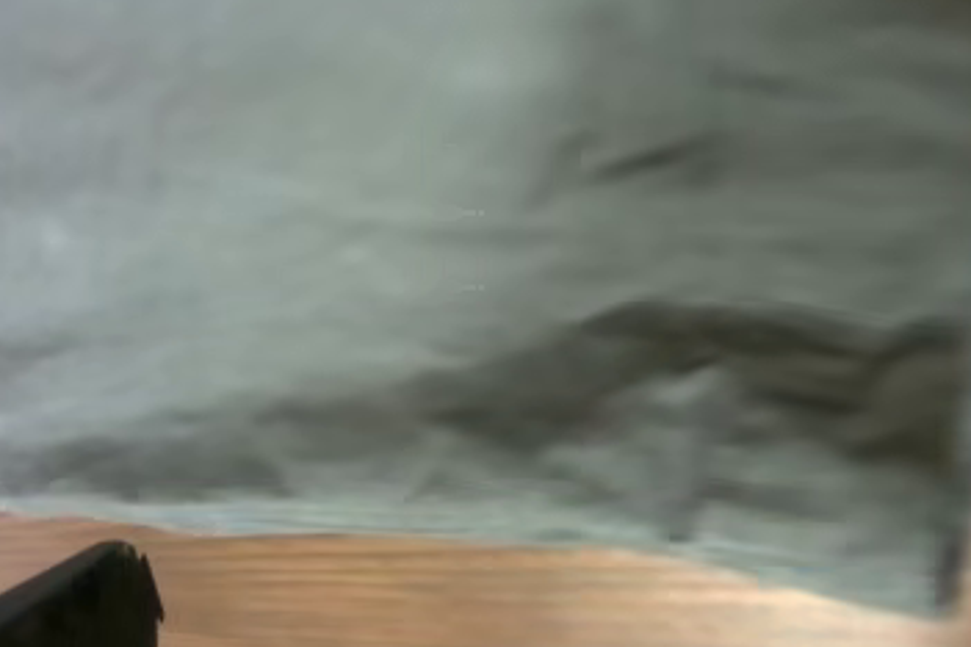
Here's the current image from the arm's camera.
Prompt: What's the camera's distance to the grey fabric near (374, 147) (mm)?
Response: ~205mm

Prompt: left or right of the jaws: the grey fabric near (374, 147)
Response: left

